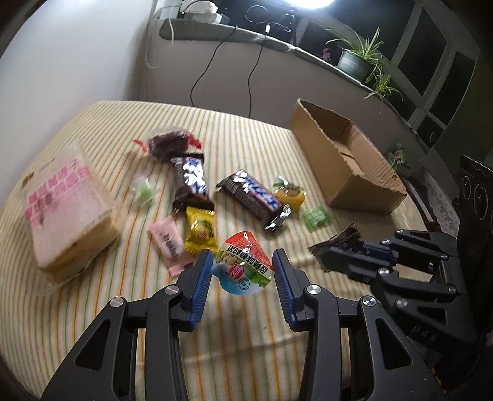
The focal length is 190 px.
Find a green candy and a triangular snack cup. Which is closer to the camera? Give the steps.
Green candy: at (316, 217), depth ≈ 21.6 cm
Triangular snack cup: at (243, 271), depth ≈ 11.1 cm
Depths: 11.1 < 21.6
Closer: triangular snack cup
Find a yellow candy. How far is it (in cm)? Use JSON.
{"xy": [200, 230], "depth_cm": 14.7}
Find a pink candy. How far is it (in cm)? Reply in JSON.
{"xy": [169, 244], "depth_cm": 14.1}
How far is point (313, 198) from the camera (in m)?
0.245
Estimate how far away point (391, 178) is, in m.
0.283
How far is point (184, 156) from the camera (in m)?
0.204
